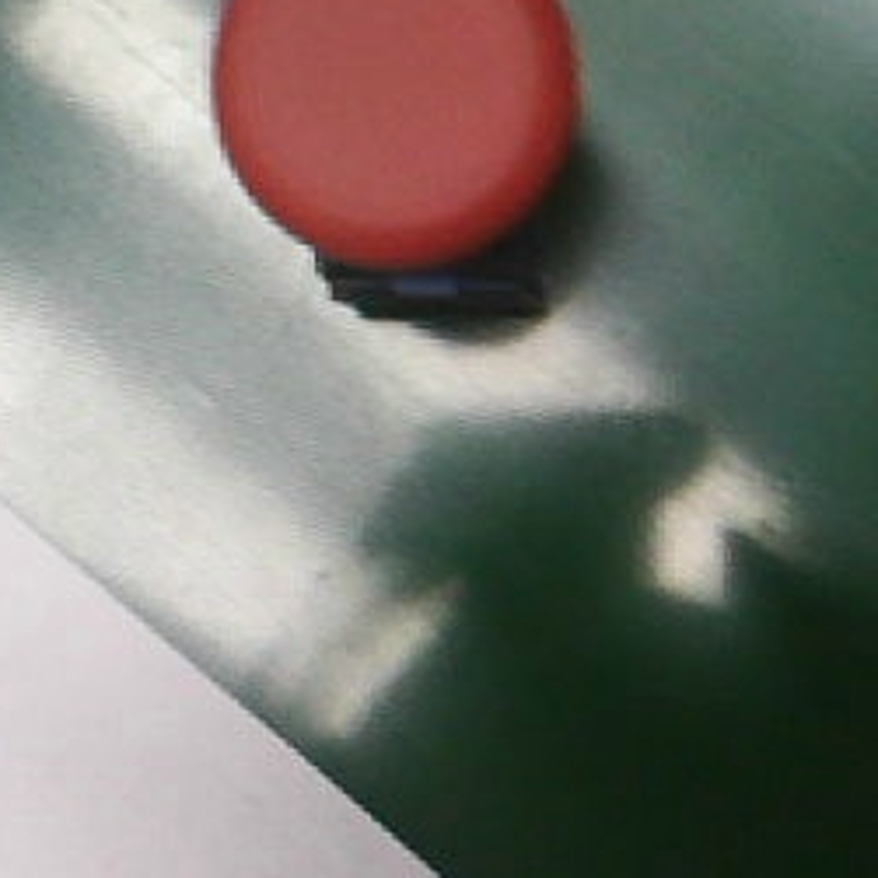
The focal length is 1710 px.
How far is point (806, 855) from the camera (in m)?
0.235
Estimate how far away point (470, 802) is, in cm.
23.8
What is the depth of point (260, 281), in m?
0.243
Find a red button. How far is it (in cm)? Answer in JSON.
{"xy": [400, 89], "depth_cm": 17.3}
